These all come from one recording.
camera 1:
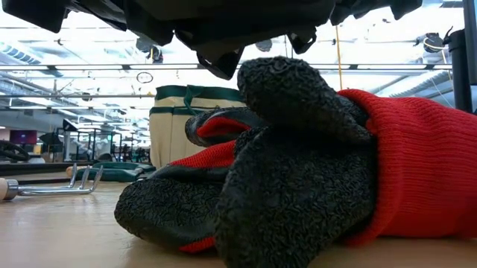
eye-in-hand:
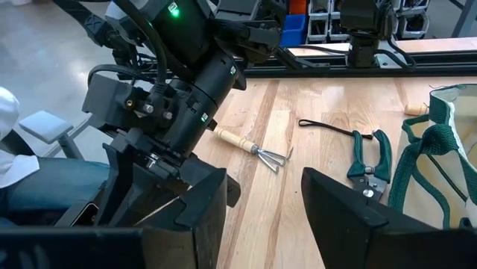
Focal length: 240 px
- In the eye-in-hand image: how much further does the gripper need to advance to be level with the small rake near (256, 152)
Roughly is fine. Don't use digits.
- Twenty-six centimetres.
